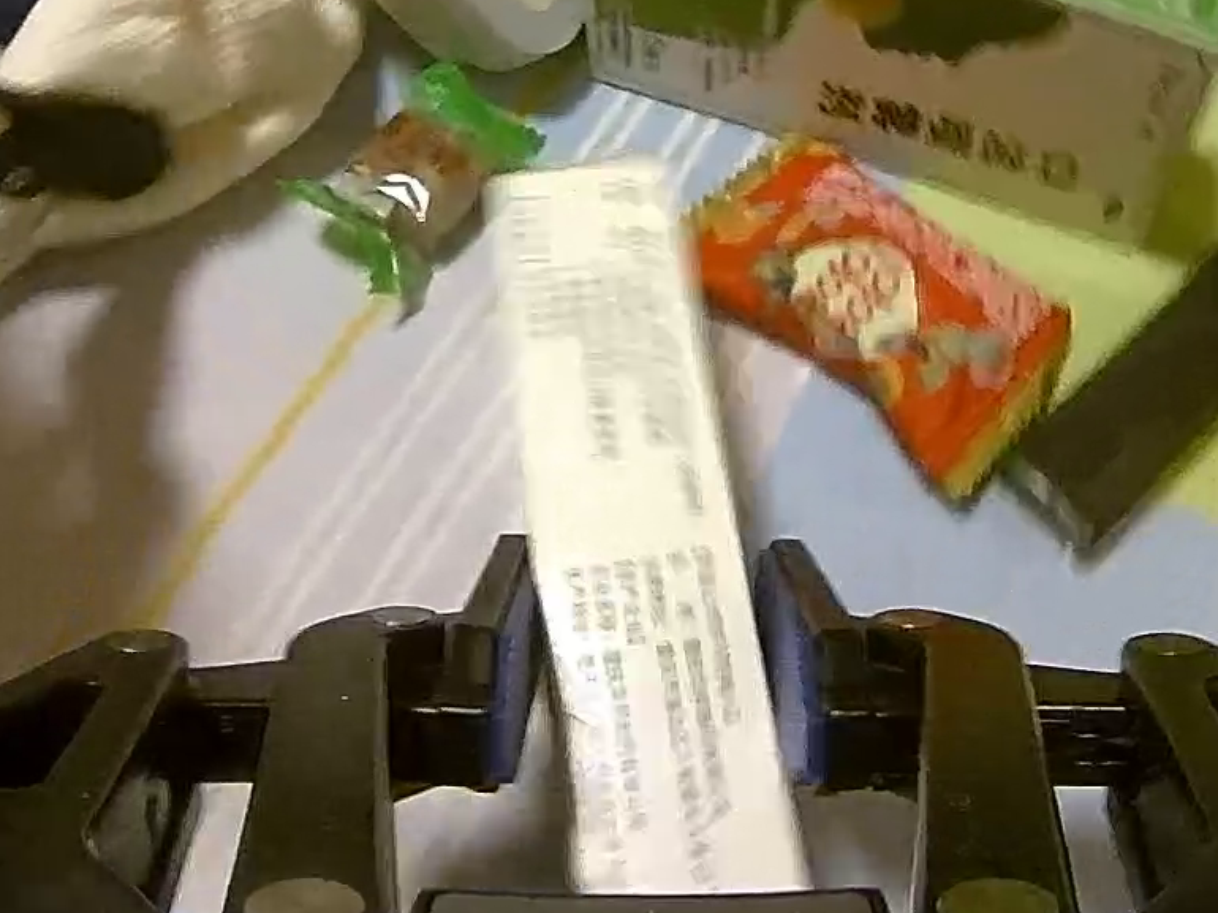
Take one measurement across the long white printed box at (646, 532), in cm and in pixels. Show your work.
Real size ≈ 2.3 cm
Edges: (528, 548), (738, 520)
Size in pixels = √((738 − 528)² + (548 − 520)²) = 212 px
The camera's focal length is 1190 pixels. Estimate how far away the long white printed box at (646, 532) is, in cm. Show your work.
Distance = focal length × real size / size in pixels = 1190 × 2.3 / 212 = 12.9 cm
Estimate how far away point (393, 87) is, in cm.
24.2
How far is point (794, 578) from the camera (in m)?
0.120
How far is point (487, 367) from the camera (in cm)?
20.7
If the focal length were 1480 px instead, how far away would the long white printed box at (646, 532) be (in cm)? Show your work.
Distance = focal length × real size / size in pixels = 1480 × 2.3 / 212 = 16.1 cm
